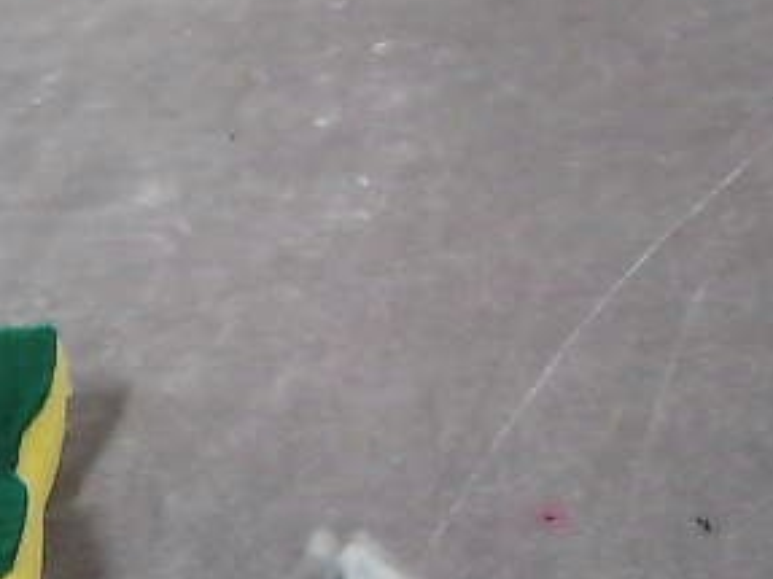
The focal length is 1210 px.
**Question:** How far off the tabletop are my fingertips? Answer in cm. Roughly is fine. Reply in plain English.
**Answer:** The drop is 11cm.

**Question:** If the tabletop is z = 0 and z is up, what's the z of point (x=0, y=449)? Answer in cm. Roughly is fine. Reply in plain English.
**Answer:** Its height is 3cm.

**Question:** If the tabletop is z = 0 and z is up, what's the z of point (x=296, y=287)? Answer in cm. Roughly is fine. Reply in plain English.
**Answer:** It's 0cm up.

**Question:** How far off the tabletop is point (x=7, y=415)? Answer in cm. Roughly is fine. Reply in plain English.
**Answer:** Its height is 3cm.

